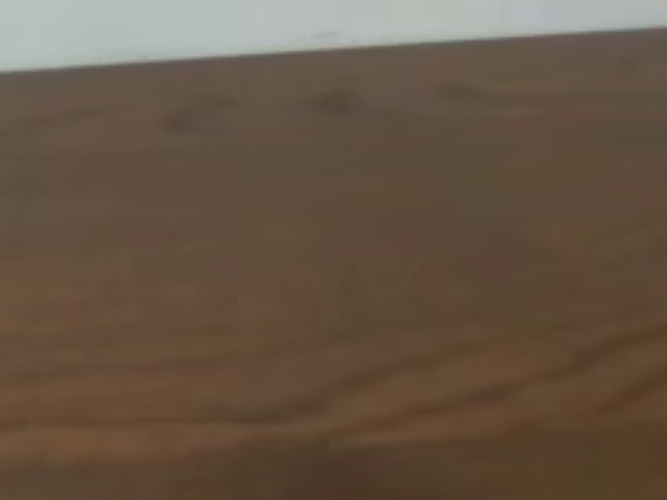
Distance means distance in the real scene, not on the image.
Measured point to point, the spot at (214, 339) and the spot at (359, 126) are 19.4 centimeters apart.
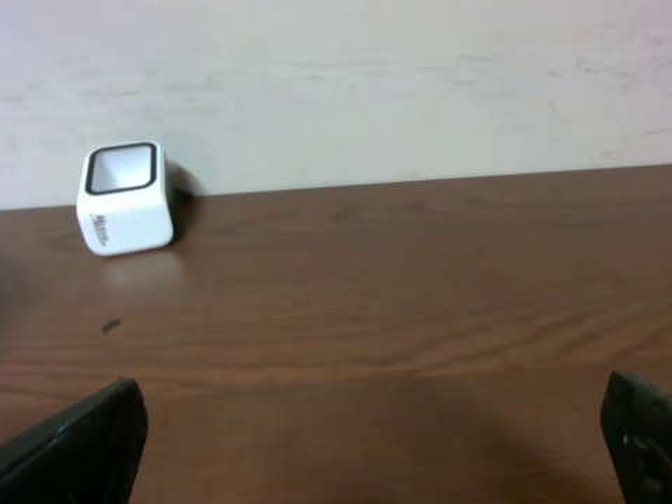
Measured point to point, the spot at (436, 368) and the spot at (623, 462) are 23.6 centimeters apart.
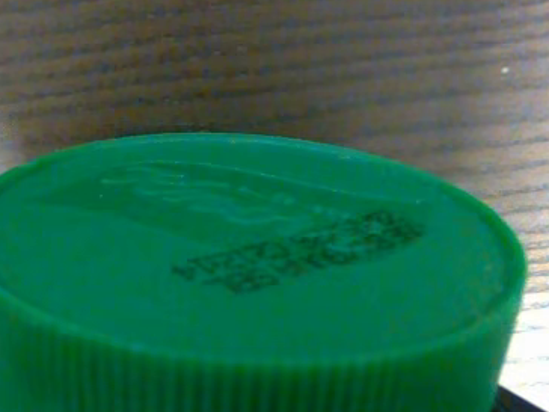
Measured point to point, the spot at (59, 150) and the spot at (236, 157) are 3.3 centimeters apart.
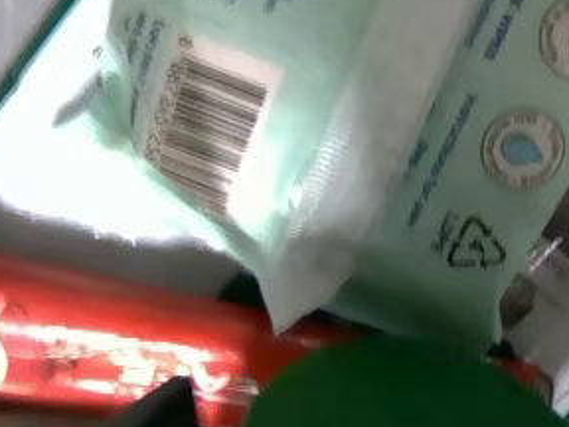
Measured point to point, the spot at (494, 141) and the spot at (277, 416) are 5.2 centimeters apart.
